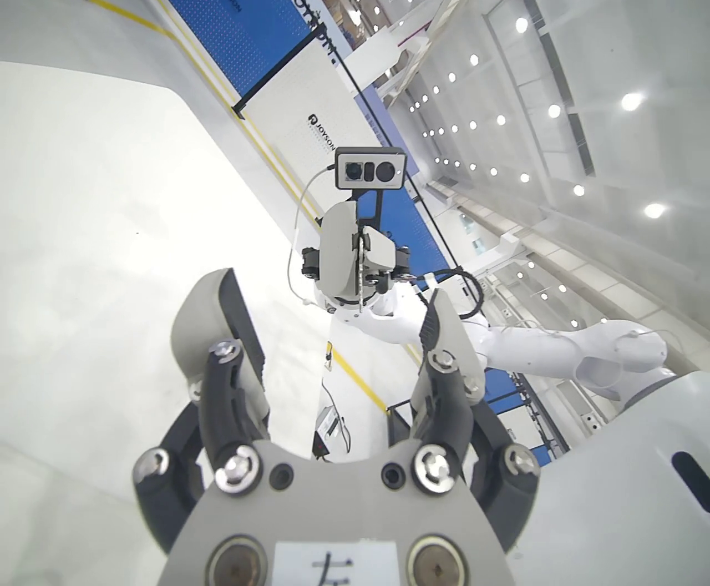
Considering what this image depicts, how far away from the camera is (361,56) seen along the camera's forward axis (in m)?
5.299

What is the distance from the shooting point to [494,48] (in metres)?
4.612

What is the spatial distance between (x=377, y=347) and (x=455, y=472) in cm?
289.0

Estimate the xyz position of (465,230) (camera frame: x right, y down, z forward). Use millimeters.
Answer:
(3157, -1646, 6897)

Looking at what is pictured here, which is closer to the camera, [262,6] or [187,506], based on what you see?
[187,506]

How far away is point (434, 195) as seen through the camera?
24.354ft

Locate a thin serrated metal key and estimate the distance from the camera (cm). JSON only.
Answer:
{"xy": [360, 273], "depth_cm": 15.1}

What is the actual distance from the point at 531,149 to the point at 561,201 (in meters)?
1.234

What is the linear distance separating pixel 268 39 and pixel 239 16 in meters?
0.286

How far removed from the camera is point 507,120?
535.5cm

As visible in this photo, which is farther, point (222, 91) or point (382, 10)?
point (382, 10)

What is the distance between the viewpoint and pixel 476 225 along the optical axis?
684.8cm

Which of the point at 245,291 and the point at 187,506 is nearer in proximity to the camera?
the point at 187,506

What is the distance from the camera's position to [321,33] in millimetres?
2099

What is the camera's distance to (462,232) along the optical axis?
272.15 inches

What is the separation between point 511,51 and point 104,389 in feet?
22.448

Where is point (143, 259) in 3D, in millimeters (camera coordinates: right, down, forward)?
(-228, -38, 291)

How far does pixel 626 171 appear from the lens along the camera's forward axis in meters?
3.737
